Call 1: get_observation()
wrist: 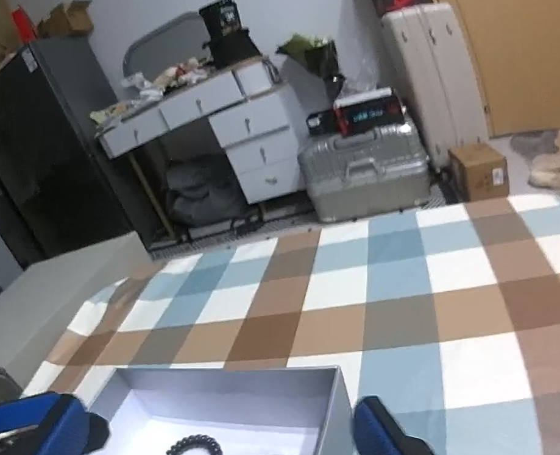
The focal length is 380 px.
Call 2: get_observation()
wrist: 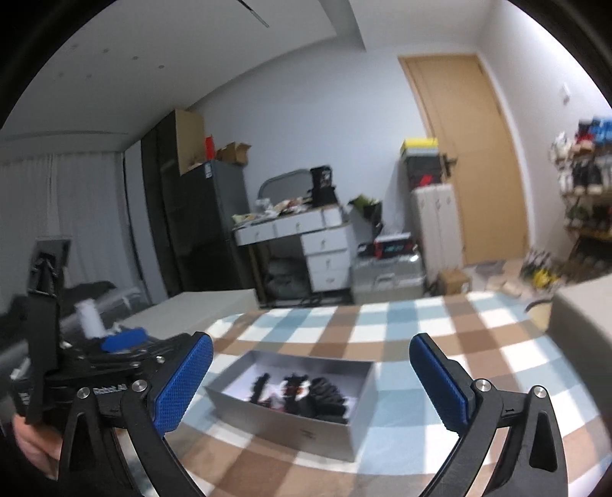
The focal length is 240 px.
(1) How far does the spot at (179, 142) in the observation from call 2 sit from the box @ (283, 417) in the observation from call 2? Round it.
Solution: It comes to 277 centimetres.
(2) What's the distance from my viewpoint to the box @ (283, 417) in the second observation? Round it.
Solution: It's 19 centimetres away.
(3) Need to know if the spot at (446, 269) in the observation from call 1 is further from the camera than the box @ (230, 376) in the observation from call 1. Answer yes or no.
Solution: yes
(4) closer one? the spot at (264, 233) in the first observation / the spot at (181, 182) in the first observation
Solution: I'd say the spot at (264, 233) in the first observation.
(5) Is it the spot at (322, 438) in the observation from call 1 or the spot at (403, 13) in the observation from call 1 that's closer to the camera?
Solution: That's the spot at (322, 438) in the observation from call 1.
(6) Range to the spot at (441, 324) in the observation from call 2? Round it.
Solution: I'd say 38 centimetres.
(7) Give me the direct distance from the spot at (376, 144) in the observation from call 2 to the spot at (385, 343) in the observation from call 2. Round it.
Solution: roughly 197 centimetres
